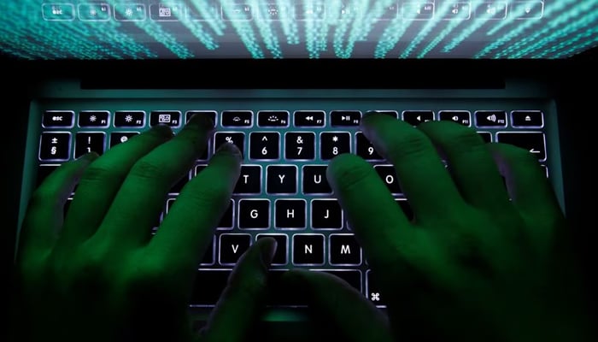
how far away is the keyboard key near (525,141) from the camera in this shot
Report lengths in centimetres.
26.1 centimetres from the camera.
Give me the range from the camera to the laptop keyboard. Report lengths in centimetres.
It's 25.8 centimetres away.
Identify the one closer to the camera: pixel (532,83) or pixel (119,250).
pixel (119,250)
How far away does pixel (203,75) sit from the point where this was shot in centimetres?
Maybe 27.1 centimetres.
